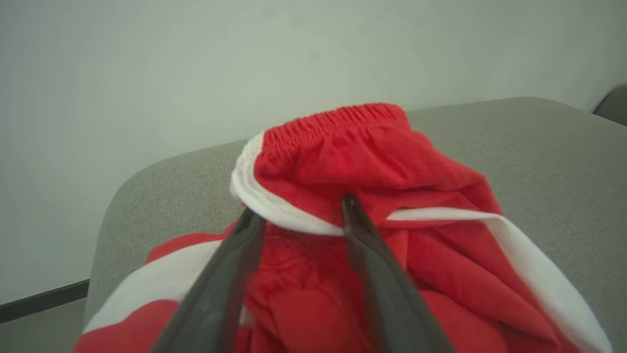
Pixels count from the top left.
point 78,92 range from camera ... 11.0 inches.
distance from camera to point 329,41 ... 13.8 inches.
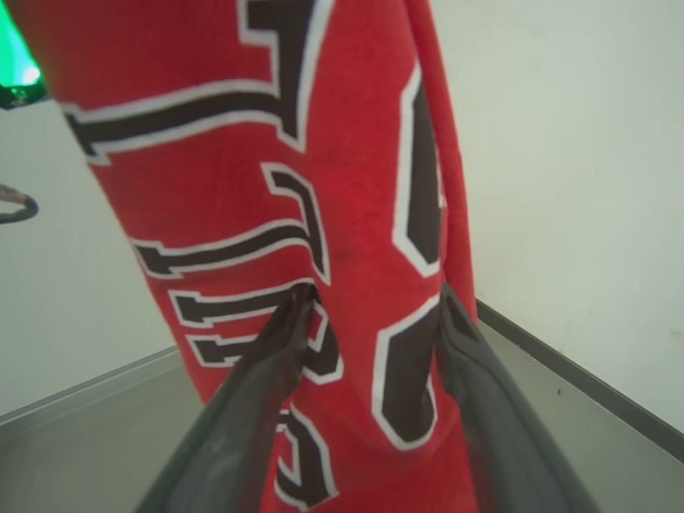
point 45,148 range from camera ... 23.2 inches.
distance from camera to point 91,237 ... 27.2 inches.
